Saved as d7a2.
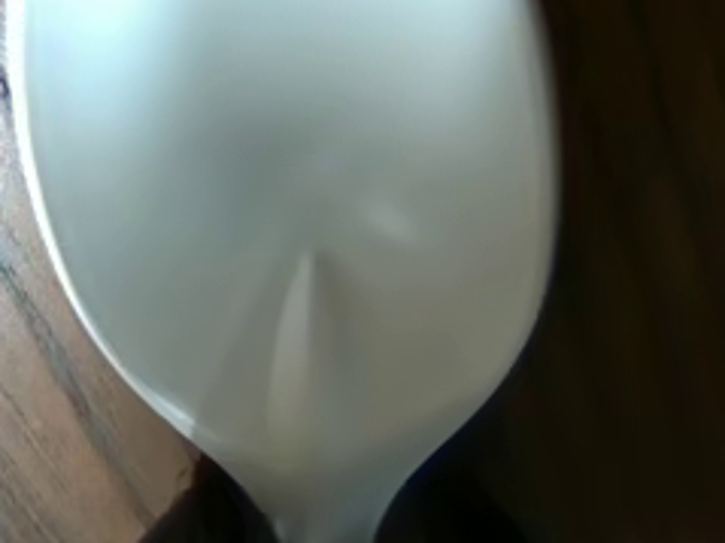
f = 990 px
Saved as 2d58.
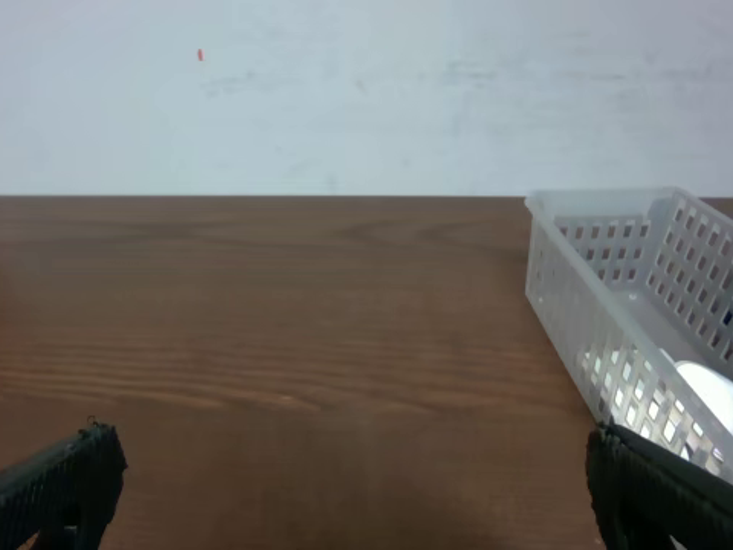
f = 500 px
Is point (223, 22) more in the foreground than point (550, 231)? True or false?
false
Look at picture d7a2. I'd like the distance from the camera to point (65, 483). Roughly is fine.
Its depth is about 9 cm.
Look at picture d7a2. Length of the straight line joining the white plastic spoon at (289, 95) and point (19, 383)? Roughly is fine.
My estimate is 4 cm.
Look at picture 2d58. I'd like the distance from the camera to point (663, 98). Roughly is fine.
Point (663, 98) sits about 56 cm away.
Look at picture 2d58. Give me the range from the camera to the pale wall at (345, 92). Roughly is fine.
Somewhere near 55 cm.
